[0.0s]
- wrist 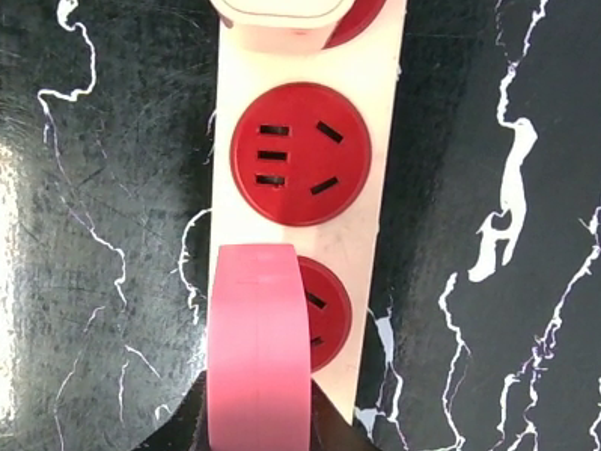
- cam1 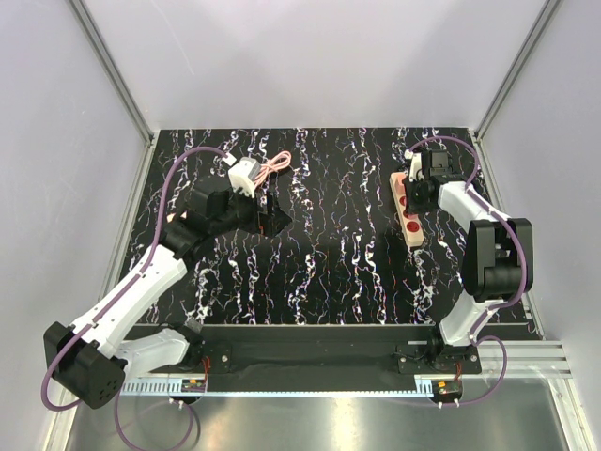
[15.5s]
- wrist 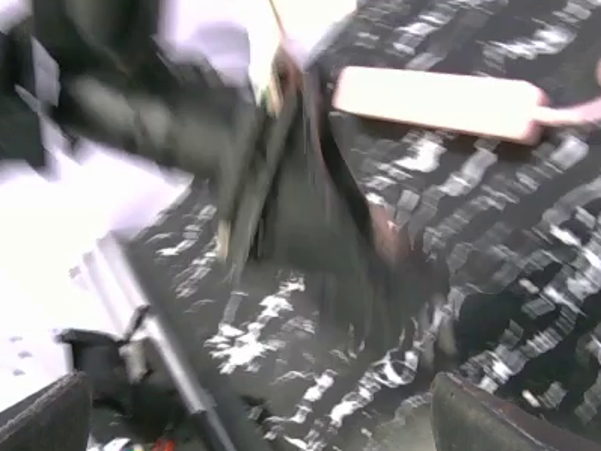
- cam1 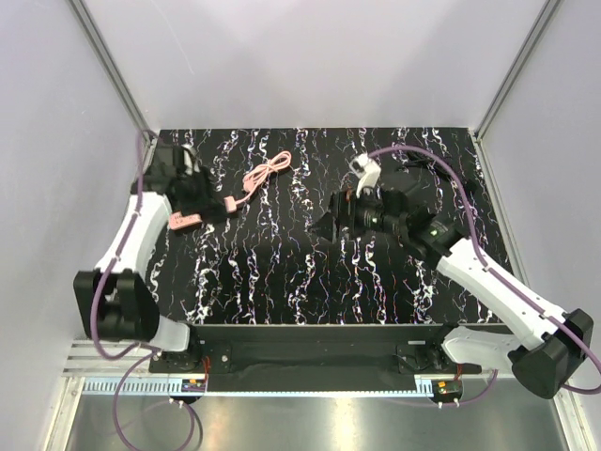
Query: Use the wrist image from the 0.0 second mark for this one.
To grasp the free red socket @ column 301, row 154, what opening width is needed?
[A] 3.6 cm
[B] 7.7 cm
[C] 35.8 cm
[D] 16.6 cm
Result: [A]
